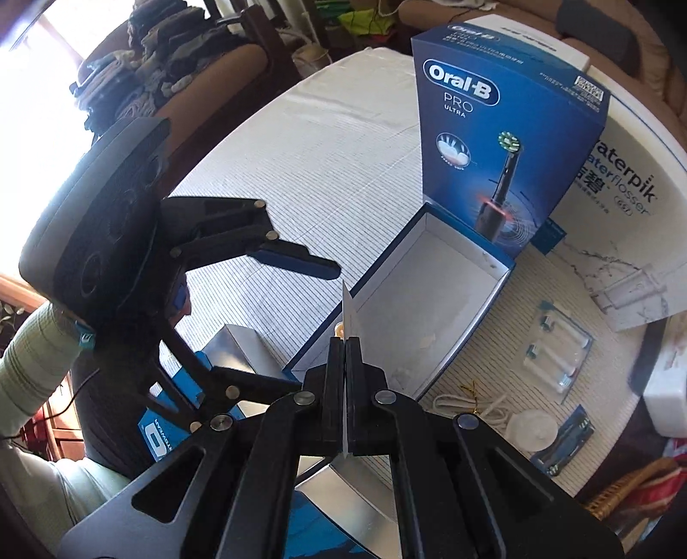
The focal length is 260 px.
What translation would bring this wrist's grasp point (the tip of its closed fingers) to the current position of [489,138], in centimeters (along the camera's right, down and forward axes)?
(9.5, -12.6, 0.3)

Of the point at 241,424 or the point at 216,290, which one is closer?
the point at 241,424

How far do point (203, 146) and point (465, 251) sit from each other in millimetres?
954

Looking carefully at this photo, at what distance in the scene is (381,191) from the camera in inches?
13.01

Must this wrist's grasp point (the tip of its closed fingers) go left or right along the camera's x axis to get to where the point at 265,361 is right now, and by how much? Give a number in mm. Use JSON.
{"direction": "left", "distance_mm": 83}

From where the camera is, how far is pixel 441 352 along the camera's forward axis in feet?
0.815

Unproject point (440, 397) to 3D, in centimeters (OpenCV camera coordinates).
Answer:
(10.1, 12.2, 23.4)

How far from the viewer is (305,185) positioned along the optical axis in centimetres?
36.6

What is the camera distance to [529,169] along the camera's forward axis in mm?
125

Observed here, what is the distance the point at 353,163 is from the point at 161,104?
88.3 centimetres

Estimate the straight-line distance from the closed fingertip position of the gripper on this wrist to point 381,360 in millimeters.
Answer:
147

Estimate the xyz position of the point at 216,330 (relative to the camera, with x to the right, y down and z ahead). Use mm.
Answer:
(-170, 71, 326)

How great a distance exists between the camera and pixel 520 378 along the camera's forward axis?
0.215 meters

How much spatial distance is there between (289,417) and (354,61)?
0.696 metres

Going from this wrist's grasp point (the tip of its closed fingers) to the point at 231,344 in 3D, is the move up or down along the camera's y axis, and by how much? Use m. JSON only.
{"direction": "down", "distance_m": 0.035}

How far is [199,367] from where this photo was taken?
11.1 centimetres

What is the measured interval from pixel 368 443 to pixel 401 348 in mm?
205

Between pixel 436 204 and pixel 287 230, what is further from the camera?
pixel 287 230

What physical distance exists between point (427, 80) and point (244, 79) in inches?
37.56

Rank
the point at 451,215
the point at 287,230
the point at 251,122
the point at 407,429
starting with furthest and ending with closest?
the point at 251,122 → the point at 287,230 → the point at 451,215 → the point at 407,429

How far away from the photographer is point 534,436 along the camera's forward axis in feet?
0.612

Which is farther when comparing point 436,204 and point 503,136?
point 436,204

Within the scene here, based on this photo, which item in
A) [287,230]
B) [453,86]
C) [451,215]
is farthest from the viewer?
[287,230]

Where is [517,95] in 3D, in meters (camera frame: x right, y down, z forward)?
(0.092, -0.095, 0.089)

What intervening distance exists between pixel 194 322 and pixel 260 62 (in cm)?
97.0

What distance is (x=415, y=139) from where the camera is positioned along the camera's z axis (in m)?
0.345

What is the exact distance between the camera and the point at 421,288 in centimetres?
27.6
